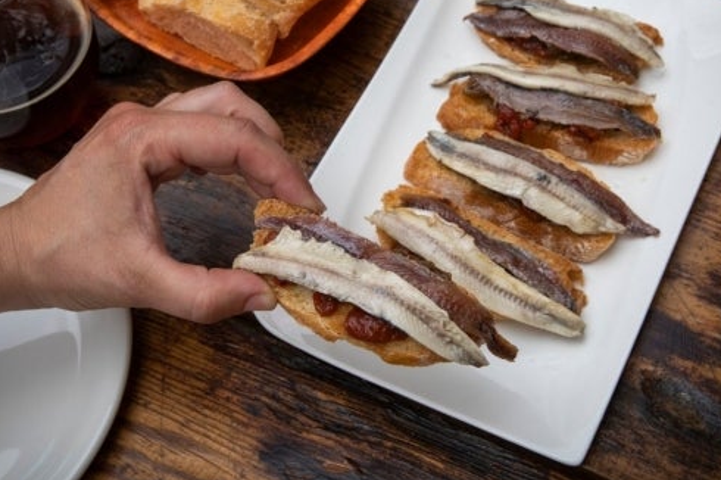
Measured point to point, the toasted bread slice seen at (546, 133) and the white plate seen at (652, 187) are 6.1 cm apart.
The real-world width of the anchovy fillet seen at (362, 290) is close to 1.8 cm.
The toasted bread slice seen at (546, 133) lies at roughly 76.5 cm from the camera.
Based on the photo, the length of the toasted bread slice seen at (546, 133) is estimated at 11.0 cm.
